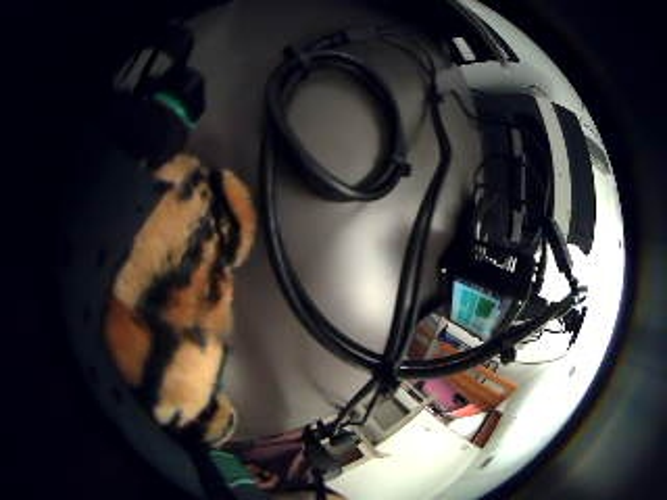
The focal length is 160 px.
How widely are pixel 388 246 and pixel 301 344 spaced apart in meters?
0.094

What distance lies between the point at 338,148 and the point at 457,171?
14.6 cm

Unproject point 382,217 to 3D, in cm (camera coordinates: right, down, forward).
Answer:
(3.0, -1.6, 10.3)

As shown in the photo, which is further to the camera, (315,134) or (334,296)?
(334,296)

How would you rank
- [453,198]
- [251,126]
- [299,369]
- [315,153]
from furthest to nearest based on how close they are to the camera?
[453,198], [299,369], [315,153], [251,126]

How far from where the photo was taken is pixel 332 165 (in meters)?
0.079

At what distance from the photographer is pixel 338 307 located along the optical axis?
102mm

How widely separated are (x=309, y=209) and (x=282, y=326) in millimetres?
72

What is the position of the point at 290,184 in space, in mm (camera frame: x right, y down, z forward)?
(-24, -29, 75)

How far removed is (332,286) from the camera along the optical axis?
0.318 ft

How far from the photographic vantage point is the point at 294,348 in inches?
3.72

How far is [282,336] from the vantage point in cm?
8.8

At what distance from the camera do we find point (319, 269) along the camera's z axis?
0.299 ft

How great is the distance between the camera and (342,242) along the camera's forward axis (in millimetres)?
94

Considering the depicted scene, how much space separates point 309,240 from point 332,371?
129 mm

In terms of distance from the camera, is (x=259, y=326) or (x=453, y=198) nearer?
(x=259, y=326)

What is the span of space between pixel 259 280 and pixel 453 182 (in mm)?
192

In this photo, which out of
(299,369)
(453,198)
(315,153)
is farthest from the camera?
(453,198)

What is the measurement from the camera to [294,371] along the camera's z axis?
10.0 cm

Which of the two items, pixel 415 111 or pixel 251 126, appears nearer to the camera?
pixel 251 126

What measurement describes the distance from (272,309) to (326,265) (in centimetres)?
4.1

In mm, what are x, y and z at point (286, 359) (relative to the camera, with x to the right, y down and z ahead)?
(-38, 87, 94)

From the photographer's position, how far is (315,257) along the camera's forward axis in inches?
3.48
